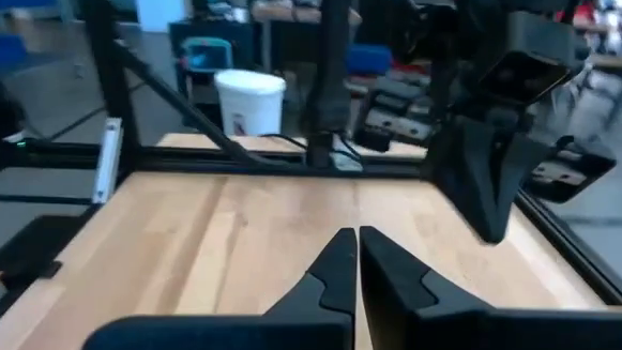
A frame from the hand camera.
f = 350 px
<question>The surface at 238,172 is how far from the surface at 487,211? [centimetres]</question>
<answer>53.5 centimetres</answer>
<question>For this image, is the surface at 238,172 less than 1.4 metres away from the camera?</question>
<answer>Yes</answer>
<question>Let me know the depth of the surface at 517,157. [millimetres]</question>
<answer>229 millimetres</answer>
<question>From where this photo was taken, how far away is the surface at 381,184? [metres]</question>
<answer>0.678 metres</answer>
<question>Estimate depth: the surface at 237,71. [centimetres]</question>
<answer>238.3 centimetres</answer>
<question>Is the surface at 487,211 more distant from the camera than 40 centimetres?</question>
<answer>No</answer>
